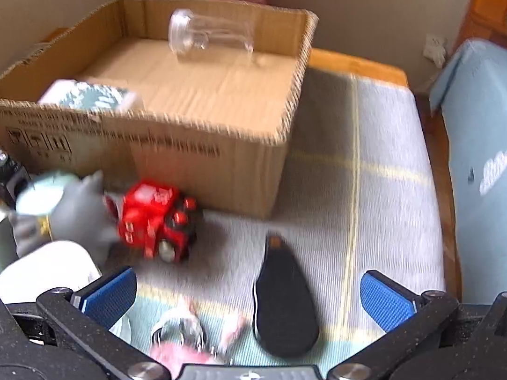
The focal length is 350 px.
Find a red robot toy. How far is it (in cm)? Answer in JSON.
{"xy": [158, 218], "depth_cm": 20.9}
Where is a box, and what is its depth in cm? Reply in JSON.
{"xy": [210, 131], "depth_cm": 19.9}
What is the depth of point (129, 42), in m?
0.41
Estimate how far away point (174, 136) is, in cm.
20.7
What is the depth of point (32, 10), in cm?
41.6
